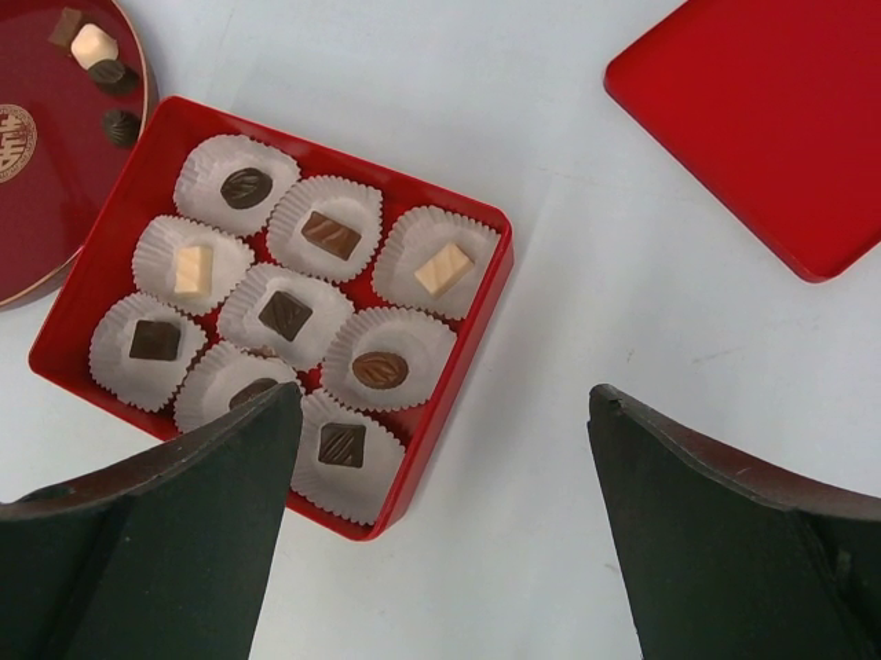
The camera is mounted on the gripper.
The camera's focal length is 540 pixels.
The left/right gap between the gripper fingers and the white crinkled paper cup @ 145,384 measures 20 cm to the left.
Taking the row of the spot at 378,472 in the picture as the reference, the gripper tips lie above it.
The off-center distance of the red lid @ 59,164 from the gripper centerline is 31 cm to the left.
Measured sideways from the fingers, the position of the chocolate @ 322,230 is 8 cm to the left.
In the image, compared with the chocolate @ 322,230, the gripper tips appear lower.
